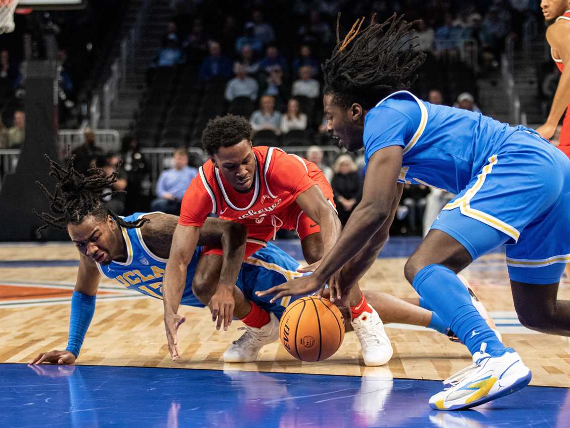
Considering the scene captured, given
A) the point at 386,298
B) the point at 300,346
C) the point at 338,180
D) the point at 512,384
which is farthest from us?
the point at 338,180

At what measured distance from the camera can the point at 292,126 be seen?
43.1 ft

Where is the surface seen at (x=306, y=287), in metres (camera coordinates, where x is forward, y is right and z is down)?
(3.07, 0.08, 0.28)

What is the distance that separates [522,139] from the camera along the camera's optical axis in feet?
10.7

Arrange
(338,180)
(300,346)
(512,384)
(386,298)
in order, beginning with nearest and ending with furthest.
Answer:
1. (512,384)
2. (300,346)
3. (386,298)
4. (338,180)

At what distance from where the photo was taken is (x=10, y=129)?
548 inches

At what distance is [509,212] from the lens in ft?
10.0

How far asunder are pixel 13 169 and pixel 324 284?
11099 mm

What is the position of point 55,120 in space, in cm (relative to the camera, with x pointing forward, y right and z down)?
(1181, -339, -138)

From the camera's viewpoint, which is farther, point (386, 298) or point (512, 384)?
point (386, 298)

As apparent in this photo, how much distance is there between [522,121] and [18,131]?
870cm

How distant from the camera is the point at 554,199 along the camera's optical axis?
314 centimetres

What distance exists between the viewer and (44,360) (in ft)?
13.3

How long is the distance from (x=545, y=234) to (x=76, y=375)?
2.23 m

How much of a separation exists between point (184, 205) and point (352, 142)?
1123 mm

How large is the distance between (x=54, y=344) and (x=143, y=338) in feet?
1.72

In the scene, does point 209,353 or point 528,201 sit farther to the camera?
point 209,353

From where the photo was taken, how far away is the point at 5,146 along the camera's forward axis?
13647mm

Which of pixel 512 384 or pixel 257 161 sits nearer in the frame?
pixel 512 384

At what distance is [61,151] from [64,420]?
1059 cm

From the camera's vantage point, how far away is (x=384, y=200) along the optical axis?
3004 millimetres

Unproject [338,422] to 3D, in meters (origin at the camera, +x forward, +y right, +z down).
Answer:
(2.88, 0.20, 0.75)

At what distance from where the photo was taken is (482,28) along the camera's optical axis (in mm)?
15729
